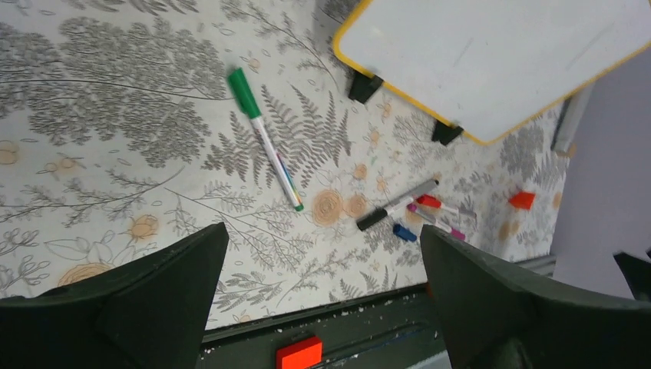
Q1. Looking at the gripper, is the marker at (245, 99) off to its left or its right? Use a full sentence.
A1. Aligning the TCP with the marker at (245, 99) requires a shift to the left.

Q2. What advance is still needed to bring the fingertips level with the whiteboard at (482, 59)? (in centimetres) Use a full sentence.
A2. Along the tool axis, the whiteboard at (482, 59) sits beyond the tool tip by 23.0 centimetres.

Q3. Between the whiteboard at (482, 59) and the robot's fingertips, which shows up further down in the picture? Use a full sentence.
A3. The robot's fingertips are further down in the picture.

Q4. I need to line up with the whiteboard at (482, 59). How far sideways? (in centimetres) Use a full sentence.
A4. I need to move sideways to line up with the whiteboard at (482, 59), and the move is 15.8 centimetres right.

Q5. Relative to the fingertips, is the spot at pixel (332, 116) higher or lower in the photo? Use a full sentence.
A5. The spot at pixel (332, 116) is higher in the photo.

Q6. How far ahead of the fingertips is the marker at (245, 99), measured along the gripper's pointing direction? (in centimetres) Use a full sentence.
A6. The along-axis distance from the fingertips to the marker at (245, 99) works out to 14.9 centimetres.

